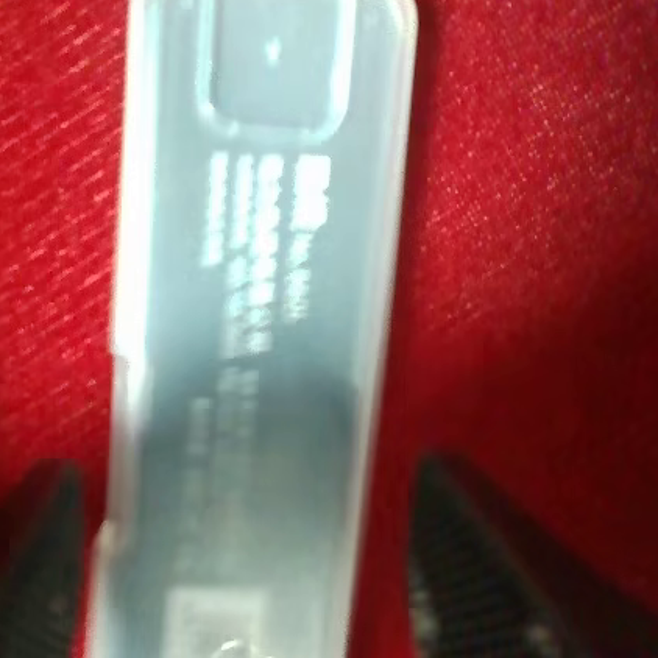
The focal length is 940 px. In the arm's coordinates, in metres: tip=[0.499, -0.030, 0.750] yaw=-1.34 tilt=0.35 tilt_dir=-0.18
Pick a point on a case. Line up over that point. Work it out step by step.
Case: pixel (256, 300)
Going straight down, the gripper lands at: (243, 516)
Offset right in the image ≈ 0.003 m
Offset up in the image ≈ 0.028 m
Image right, in the arm's axes = (cos(yaw), sin(yaw)) = (cos(-1.34), sin(-1.34)) = (0.229, -0.973)
Image up, in the arm's axes = (-sin(yaw), cos(yaw)) = (0.973, 0.229)
Move = offset right × image right + offset up × image up = 0.003 × (0.229, -0.973) + 0.028 × (0.973, 0.229) = (0.028, 0.003) m
Target = tip + move = (0.499, -0.030) + (0.028, 0.003) = (0.527, -0.027) m
Length of the move = √(0.028² + 0.003²) = 0.028 m
Lined up before moving (within 0.02 m)? 0.028 ≥ 0.02, so no
